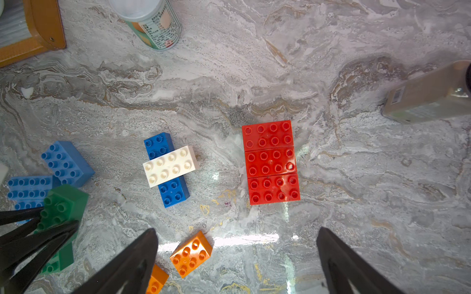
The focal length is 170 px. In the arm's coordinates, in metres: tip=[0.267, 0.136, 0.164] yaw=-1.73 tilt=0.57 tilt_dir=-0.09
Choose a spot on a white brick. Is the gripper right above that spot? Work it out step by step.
White brick: pixel (170, 165)
Where the gripper would land: (240, 191)
Gap right in the picture: about -0.090 m
Gap up in the picture: about 0.035 m
Picture right, in the arm's axes = (cos(yaw), sin(yaw)) = (cos(-1.73), sin(-1.73)) = (-0.159, -0.987)
Picture up, in the arm's axes = (-sin(yaw), cos(yaw)) = (0.987, -0.159)
Move = gap right * picture right + gap up * picture up = -0.090 * (-0.159, -0.987) + 0.035 * (0.987, -0.159) = (0.049, 0.083) m
Target = tip + move = (0.267, 0.136) + (0.049, 0.083) = (0.316, 0.219) m
Distance to move = sqrt(0.049^2 + 0.083^2) = 0.096 m
Lined up (within 0.02 m)? 0.096 >= 0.02, so no
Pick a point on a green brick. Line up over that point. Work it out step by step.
Green brick: pixel (61, 260)
Where the gripper would land: (240, 191)
Gap right in the picture: about -0.255 m
Gap up in the picture: about -0.093 m
Picture right, in the arm's axes = (cos(yaw), sin(yaw)) = (cos(-1.73), sin(-1.73)) = (-0.159, -0.987)
Picture up, in the arm's axes = (-sin(yaw), cos(yaw)) = (0.987, -0.159)
Move = gap right * picture right + gap up * picture up = -0.255 * (-0.159, -0.987) + (-0.093) * (0.987, -0.159) = (-0.051, 0.266) m
Target = tip + move = (0.267, 0.136) + (-0.051, 0.266) = (0.216, 0.402) m
Distance to move = sqrt((-0.051)^2 + 0.266^2) = 0.271 m
Lined up to begin with (within 0.02 m)? 0.271 >= 0.02, so no
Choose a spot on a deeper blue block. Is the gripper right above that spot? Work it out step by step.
Deeper blue block: pixel (64, 160)
Where the gripper would land: (240, 191)
Gap right in the picture: about -0.257 m
Gap up in the picture: about 0.040 m
Picture right, in the arm's axes = (cos(yaw), sin(yaw)) = (cos(-1.73), sin(-1.73)) = (-0.159, -0.987)
Picture up, in the arm's axes = (-sin(yaw), cos(yaw)) = (0.987, -0.159)
Move = gap right * picture right + gap up * picture up = -0.257 * (-0.159, -0.987) + 0.040 * (0.987, -0.159) = (0.080, 0.247) m
Target = tip + move = (0.267, 0.136) + (0.080, 0.247) = (0.347, 0.383) m
Distance to move = sqrt(0.080^2 + 0.247^2) = 0.260 m
Lined up (within 0.02 m)? 0.260 >= 0.02, so no
